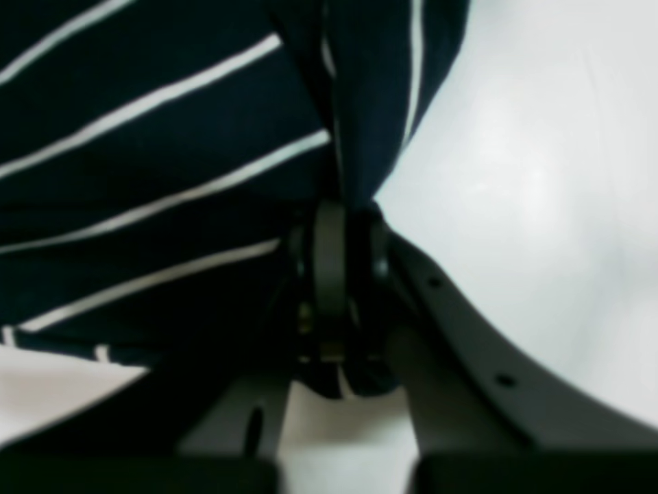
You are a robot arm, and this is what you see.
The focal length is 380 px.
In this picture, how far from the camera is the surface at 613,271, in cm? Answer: 11.7 centimeters, roughly.
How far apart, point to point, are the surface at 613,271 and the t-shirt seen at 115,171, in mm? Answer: I get 160 millimeters.
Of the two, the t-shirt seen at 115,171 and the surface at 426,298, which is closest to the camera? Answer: The nearer one is the surface at 426,298.
